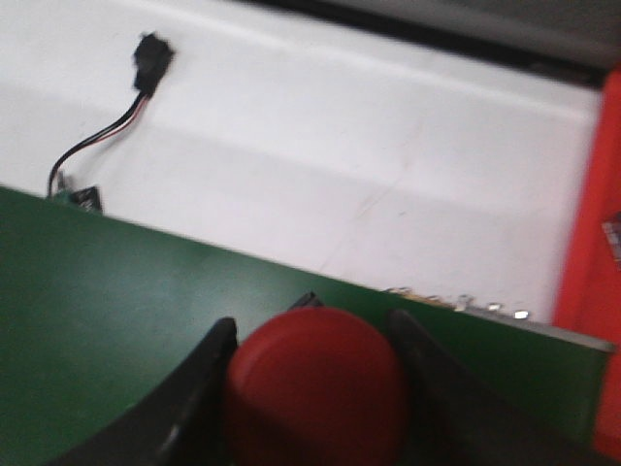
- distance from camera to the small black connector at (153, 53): 0.328 m.
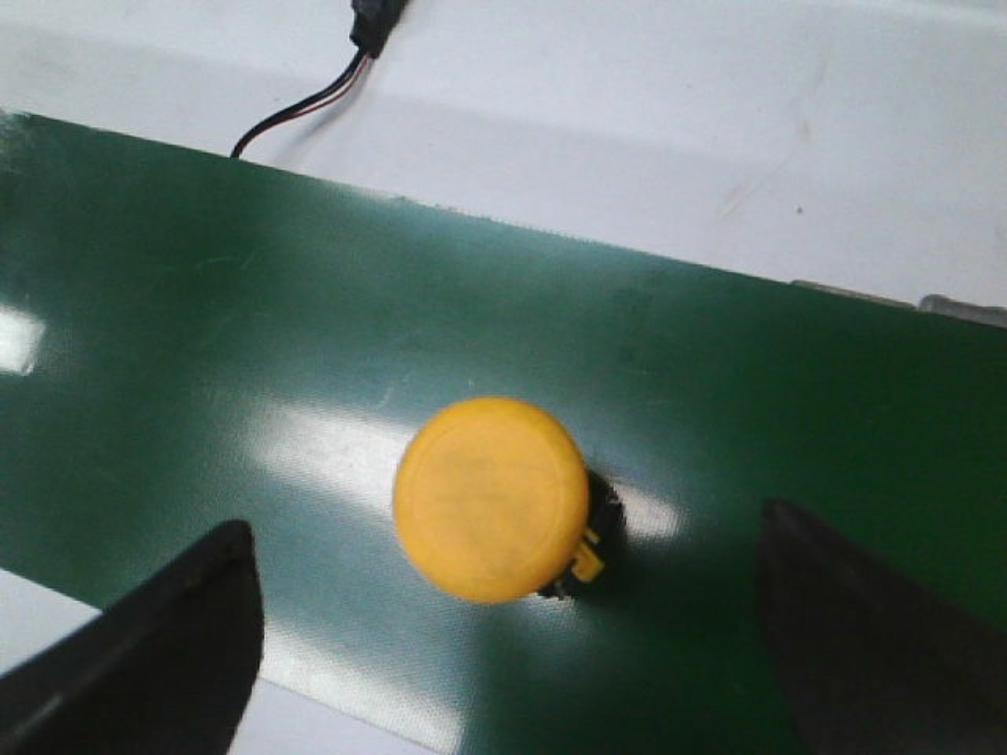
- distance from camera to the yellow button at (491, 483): 0.146 m.
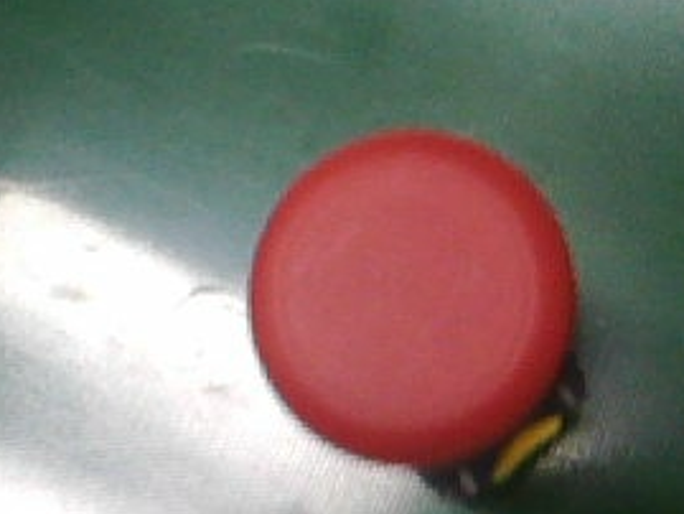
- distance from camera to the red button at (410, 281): 0.121 m.
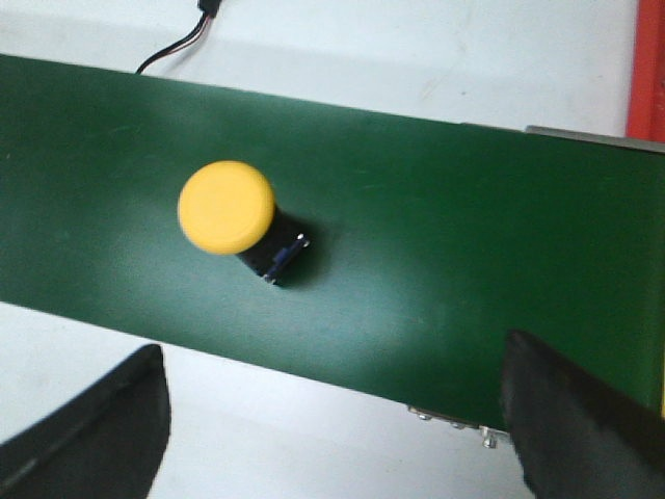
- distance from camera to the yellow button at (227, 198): 0.188 m.
